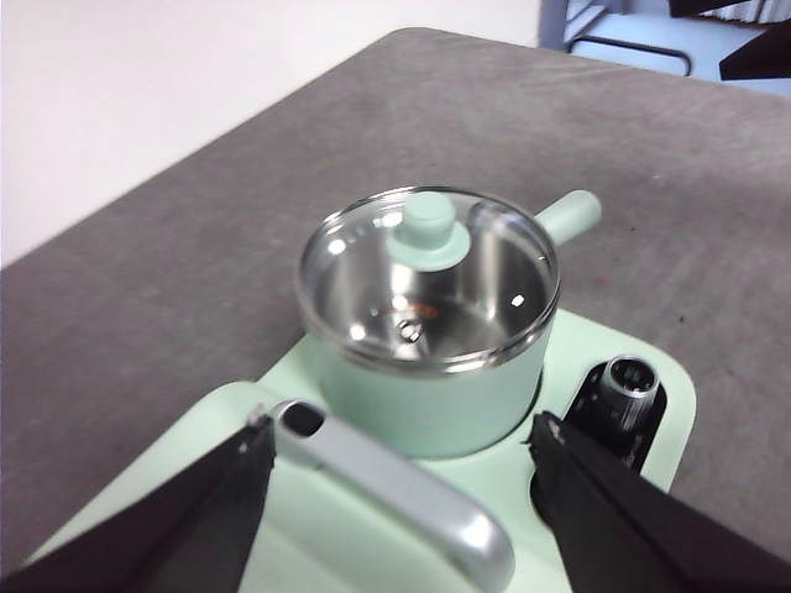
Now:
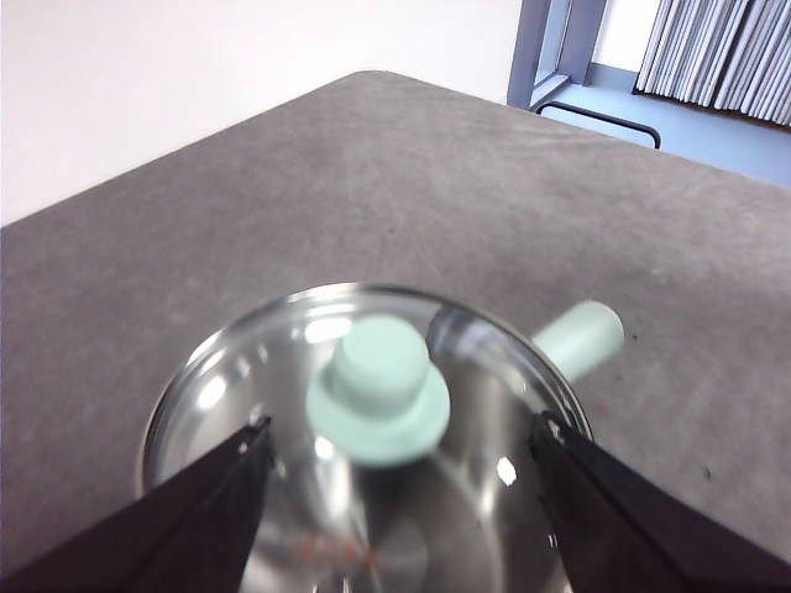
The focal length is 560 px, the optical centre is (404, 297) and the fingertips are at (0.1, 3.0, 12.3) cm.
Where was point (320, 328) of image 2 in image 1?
[391, 218]
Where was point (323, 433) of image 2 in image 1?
[397, 260]
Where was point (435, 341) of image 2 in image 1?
[464, 217]
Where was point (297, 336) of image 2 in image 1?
[378, 223]
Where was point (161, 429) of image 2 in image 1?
[309, 259]
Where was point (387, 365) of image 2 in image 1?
[432, 214]
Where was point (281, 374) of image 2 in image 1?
[367, 243]
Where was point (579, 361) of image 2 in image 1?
[567, 229]
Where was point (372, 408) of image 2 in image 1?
[425, 241]
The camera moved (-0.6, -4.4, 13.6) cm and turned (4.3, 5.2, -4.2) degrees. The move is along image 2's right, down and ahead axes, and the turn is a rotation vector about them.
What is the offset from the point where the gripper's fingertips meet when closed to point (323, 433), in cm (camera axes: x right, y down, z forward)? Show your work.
Same point in image 1: (397, 260)
Lens distortion: small
Without the rotation = (397, 260) rotated by (-4.3, -5.2, 4.2) degrees = (347, 300)
Disparity in y = 300 - 433 = -133 px
Pixels from centre = 300 - 297 = 3 px
Depth = (focal length * move down - pixels from centre * move ahead) / disparity = (560 * (-4.4) - 3 * 13.6) / (-133) = (-2464 - 40.8) / (-133) = -2504.8 / (-133) = 18.8 cm
Right of the camera = (x - centre x) * depth / focal length = (323 - 404) * 18.8 / 560 = -2.7 cm
Down from the camera = (y - centre y) * depth / focal length = (433 - 297) * 18.8 / 560 = 4.6 cm
Offset = (right, down, depth) - fingertips = (-2.7, 4.6, 18.8) - (0.1, 3.0, 12.3) = (-2.8, 1.6, 6.5) cm
Would the fingertips close on that exact spot? no
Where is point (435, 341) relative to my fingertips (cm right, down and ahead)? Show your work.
Same point in image 1: (464, 217)
Lens distortion: small
Without the rotation = (464, 217) rotated by (-4.3, -5.2, 4.2) degrees = (417, 263)
Disparity in y = 263 - 341 = -78 px
Pixels from centre = 263 - 297 = -34 px
Depth = (focal length * move down - pixels from centre * move ahead) / disparity = (560 * (-4.4) - (-34) * 13.6) / (-78) = (-2464 - (-462.4)) / (-78) = -2001.6 / (-78) = 25.7 cm
Right of the camera = (x - centre x) * depth / focal length = (435 - 404) * 25.7 / 560 = 1.4 cm
Down from the camera = (y - centre y) * depth / focal length = (341 - 297) * 25.7 / 560 = 2.0 cm
Offset = (right, down, depth) - fingertips = (1.4, 2.0, 25.7) - (0.1, 3.0, 12.3) = (1.3, -1.0, 13.4) cm
Would the fingertips close on that exact spot? no
